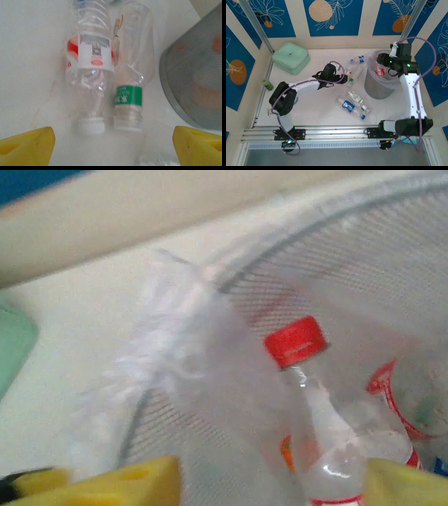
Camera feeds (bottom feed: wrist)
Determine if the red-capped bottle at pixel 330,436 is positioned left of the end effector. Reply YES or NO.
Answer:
NO.
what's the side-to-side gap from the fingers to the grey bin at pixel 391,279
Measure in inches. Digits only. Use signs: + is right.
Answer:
+2.4
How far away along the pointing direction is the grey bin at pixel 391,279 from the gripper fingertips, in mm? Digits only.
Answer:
117
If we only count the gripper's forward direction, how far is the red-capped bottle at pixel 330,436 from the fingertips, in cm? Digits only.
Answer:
7.6
